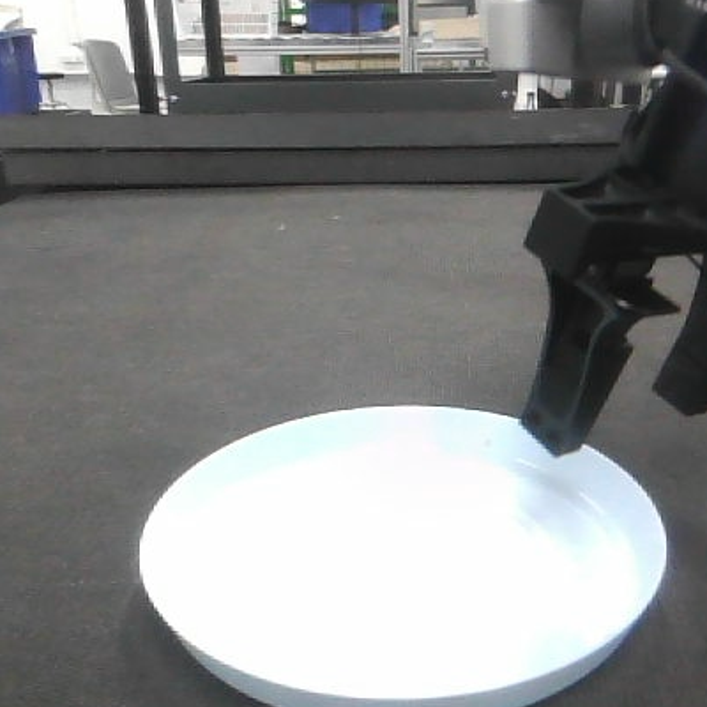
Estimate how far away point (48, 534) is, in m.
0.35
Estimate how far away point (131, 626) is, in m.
0.29
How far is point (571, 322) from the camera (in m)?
0.28
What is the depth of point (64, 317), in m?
0.61
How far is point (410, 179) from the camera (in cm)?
101.0
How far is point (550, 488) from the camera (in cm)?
36.8
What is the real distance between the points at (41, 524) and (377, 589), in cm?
14.9
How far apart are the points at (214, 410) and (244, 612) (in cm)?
17.8
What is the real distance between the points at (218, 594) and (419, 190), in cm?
75.5
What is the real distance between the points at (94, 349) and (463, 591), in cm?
34.4
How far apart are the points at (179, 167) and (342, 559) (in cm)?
81.7
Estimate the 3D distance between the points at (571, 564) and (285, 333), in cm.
30.2
